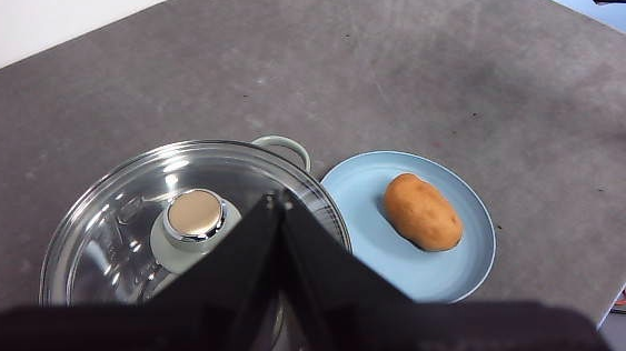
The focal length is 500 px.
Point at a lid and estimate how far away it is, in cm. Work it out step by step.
Location: (100, 226)
Endpoints: (48, 250), (316, 181)
Size in the image = √((316 - 48)² + (250 - 181)²) = 277 px
Physical size ≈ 23.0 cm
Distance = focal length · physical size / size in the image = 500 · 23.0 / 277 = 41.5 cm
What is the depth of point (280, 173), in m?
0.47
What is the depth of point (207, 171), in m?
0.48
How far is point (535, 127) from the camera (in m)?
0.70
